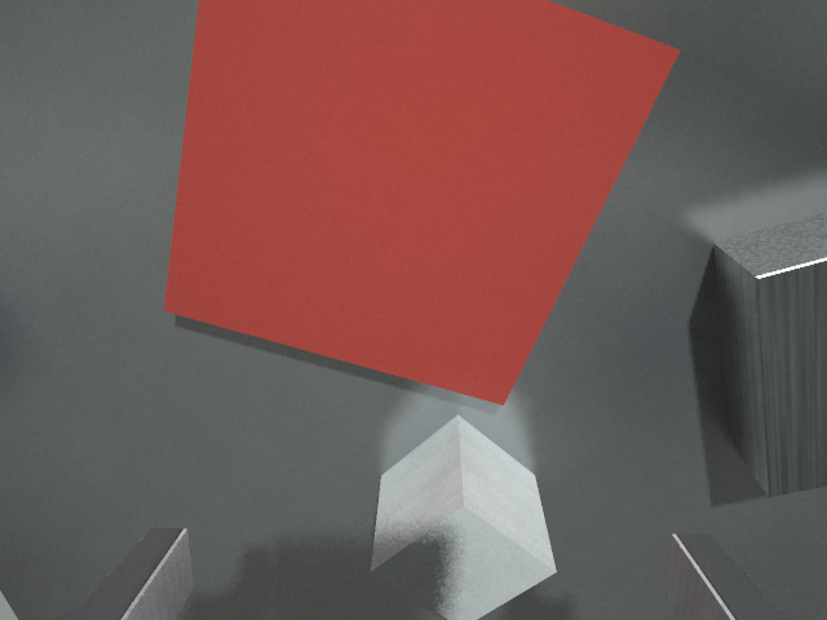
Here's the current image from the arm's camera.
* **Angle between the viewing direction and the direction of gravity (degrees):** 28
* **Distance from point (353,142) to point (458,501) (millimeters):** 102
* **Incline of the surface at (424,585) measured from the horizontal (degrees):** 0
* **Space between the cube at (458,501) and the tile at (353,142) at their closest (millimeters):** 15
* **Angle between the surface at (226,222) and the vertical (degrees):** 90
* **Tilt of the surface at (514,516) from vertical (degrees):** 0
